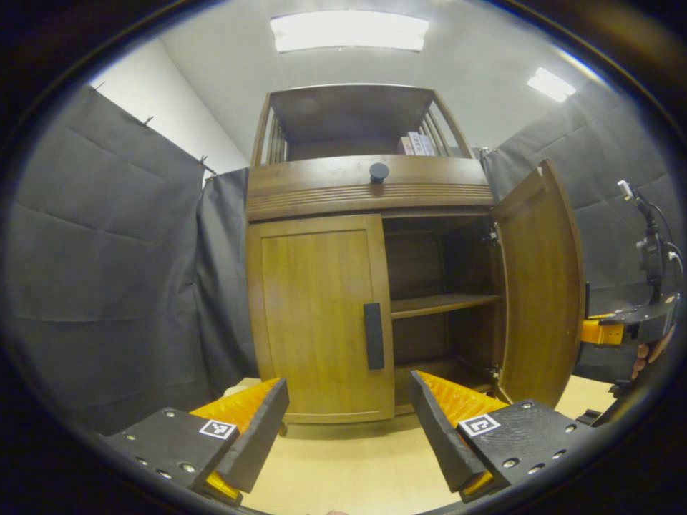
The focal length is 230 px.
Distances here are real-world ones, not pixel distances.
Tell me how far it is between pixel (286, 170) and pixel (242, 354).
90.7 cm.
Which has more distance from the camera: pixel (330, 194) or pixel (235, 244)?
Pixel (235, 244).
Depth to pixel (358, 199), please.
33.8 cm.
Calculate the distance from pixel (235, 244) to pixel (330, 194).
76.4 cm.
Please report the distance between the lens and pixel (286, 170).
34.3 cm.
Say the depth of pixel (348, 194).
33.8 cm.
